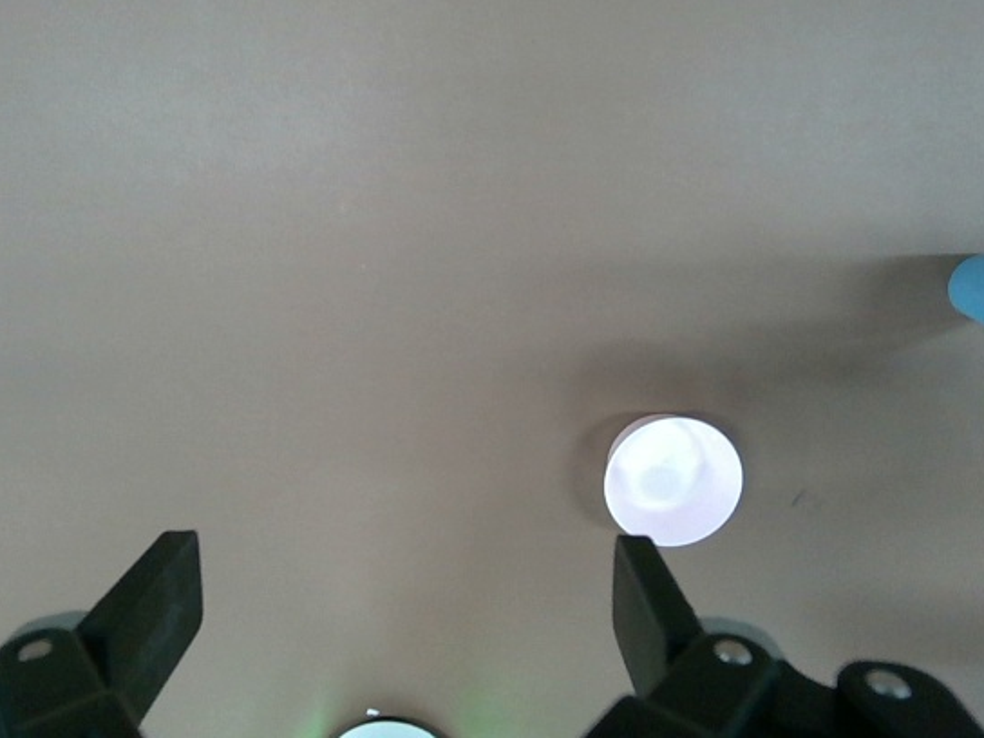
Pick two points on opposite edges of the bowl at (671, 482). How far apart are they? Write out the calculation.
Actual span ≈ 12.4 cm
Edge pixels: (606, 464), (741, 498)
Apparent span = √((741 - 606)² + (498 - 464)²) = 139 px
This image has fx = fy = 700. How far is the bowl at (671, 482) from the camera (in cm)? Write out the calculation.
Distance from the camera = focal length × actual span / apparent span = 700 × 12.4 / 139 = 62.4 cm
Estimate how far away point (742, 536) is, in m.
0.659
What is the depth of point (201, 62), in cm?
58.7
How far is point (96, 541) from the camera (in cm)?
67.3
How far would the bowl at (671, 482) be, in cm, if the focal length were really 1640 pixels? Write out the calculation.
Distance from the camera = focal length × actual span / apparent span = 1640 × 12.4 / 139 = 146.3 cm
